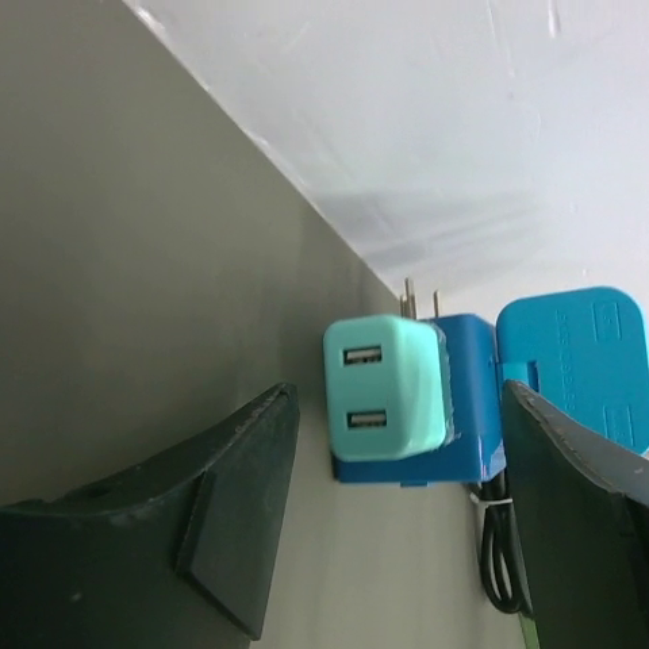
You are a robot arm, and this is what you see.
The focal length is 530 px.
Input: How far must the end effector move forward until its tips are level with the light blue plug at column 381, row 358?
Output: Approximately 0.3 in.
